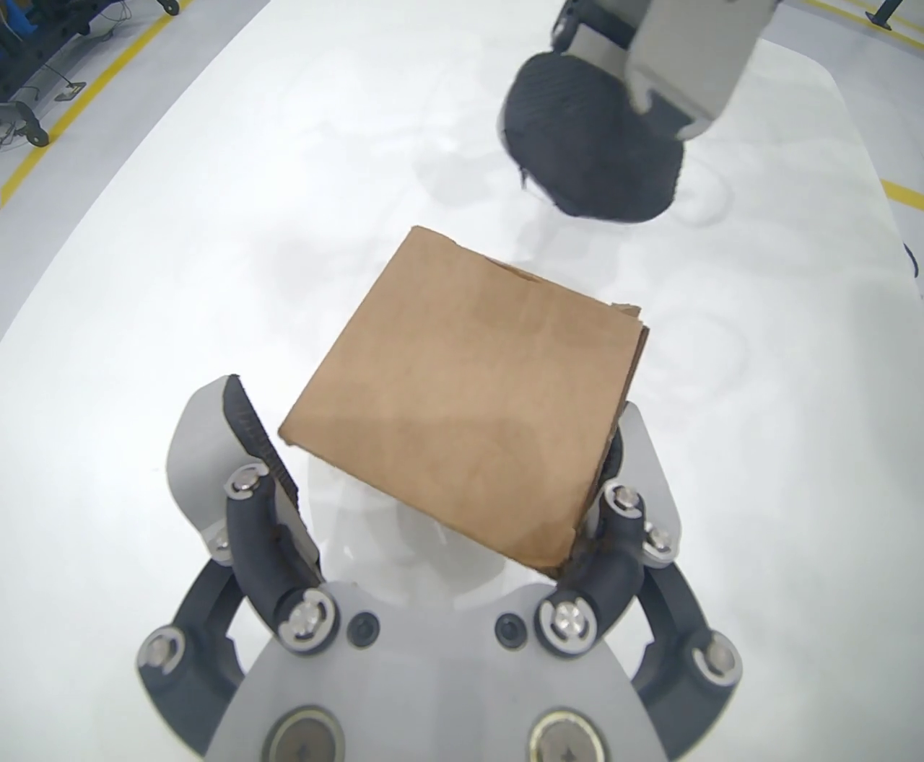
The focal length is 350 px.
**Question:** I'm about to grab the brown cardboard carton at x=473, y=387. How wide is it? Round it.
**Answer:** about 8 cm

